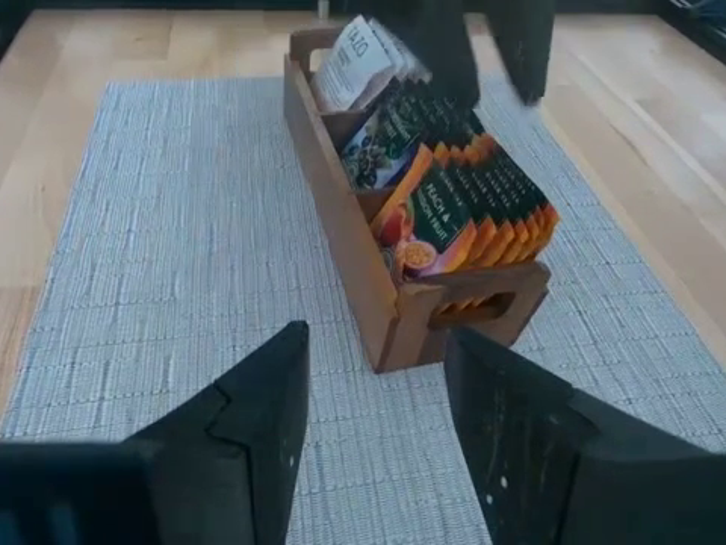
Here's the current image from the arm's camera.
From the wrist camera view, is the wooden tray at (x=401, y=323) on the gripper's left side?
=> No
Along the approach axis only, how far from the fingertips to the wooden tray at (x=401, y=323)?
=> 0.099 meters
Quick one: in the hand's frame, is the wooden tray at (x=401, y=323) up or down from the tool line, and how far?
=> Down 0.042 meters
